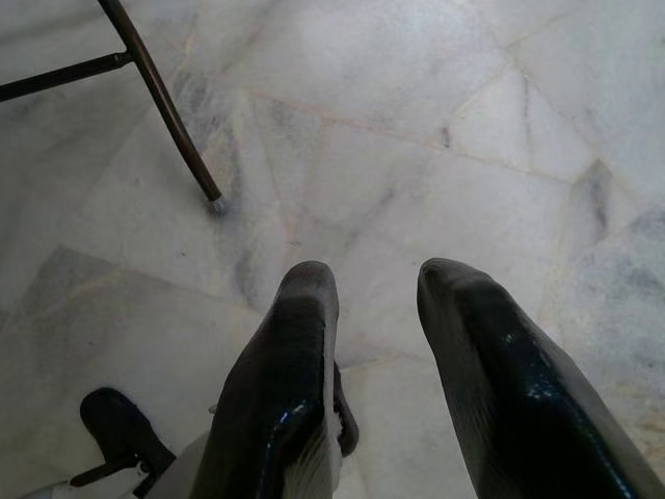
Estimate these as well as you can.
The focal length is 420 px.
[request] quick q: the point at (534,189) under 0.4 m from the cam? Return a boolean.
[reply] False
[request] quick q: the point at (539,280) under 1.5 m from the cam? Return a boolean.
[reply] True
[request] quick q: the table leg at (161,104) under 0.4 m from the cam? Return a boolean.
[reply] False
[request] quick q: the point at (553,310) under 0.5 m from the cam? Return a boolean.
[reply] False
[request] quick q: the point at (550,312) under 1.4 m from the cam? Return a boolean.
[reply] True
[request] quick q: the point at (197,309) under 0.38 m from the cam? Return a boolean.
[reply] False
